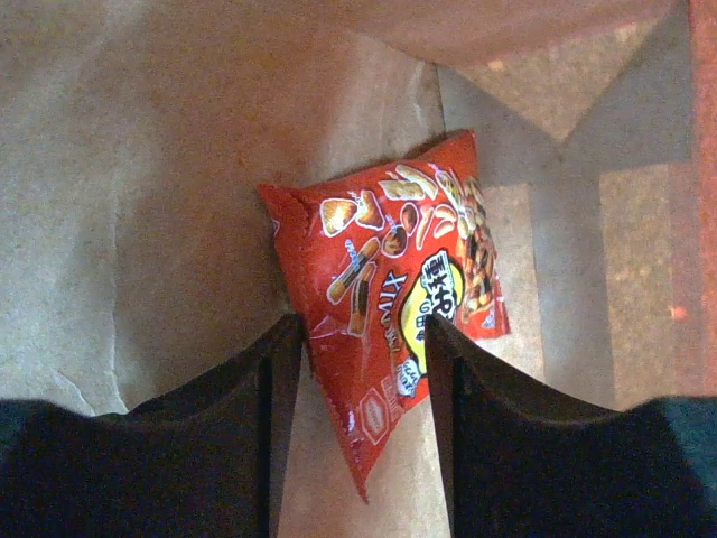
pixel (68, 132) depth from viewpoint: 10.9 cm
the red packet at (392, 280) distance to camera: 16.3 cm
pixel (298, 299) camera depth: 14.1 cm
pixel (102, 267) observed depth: 11.6 cm
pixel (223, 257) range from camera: 14.0 cm
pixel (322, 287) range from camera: 14.2 cm
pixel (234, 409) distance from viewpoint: 7.5 cm
